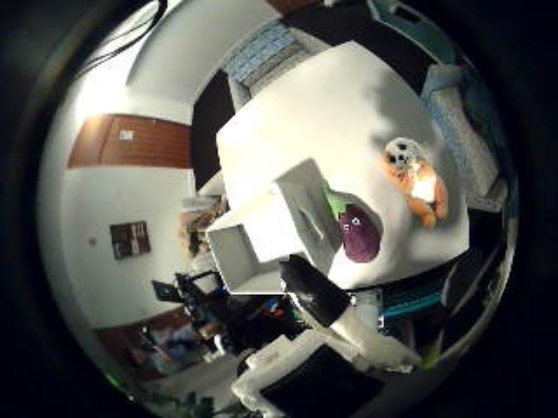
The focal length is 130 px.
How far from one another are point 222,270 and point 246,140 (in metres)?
0.513

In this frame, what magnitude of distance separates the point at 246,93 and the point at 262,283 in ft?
4.611

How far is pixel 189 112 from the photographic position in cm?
279.8

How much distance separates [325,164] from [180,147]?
3395mm

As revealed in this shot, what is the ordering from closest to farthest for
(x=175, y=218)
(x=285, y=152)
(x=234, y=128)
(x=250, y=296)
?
1. (x=285, y=152)
2. (x=234, y=128)
3. (x=250, y=296)
4. (x=175, y=218)

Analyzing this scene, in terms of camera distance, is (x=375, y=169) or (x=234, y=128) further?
(x=234, y=128)

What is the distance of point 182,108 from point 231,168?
4.086 metres

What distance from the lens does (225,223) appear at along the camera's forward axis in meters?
0.423

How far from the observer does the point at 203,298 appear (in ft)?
2.754

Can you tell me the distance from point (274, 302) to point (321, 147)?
127.3 cm

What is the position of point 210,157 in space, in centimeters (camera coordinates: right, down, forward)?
(-120.1, -87.5, 214.5)

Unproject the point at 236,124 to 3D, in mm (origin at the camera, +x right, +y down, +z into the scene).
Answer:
(-192, -389, 551)

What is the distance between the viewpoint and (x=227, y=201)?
3.636ft

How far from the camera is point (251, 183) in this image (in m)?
0.506

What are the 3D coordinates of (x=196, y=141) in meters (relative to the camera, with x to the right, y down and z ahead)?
(-1.836, -1.466, 2.532)

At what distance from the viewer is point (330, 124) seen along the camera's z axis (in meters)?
0.329

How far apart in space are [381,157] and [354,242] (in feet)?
0.722

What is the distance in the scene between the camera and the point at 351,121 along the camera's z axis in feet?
0.966

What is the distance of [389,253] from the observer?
260 millimetres

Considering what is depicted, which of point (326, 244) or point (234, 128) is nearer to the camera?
point (326, 244)

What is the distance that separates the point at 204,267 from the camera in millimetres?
958

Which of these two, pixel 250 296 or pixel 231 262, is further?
pixel 250 296

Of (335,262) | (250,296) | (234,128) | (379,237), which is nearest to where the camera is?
(379,237)
